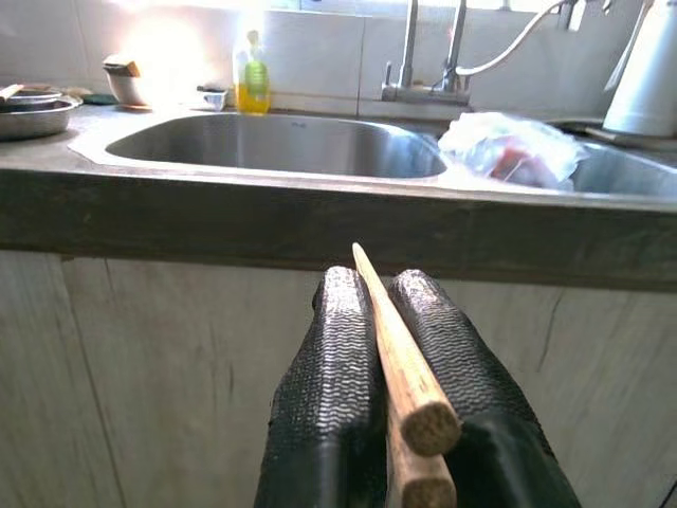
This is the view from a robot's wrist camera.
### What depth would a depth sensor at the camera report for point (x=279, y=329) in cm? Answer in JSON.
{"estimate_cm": 48.0}

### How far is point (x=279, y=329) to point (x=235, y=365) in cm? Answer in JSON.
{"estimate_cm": 7.7}

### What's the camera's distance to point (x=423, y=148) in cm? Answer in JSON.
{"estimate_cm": 69.1}

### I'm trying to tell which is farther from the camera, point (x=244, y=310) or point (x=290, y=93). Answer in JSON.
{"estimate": "point (x=290, y=93)"}

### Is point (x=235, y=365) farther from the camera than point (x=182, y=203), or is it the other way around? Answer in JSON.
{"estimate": "point (x=235, y=365)"}

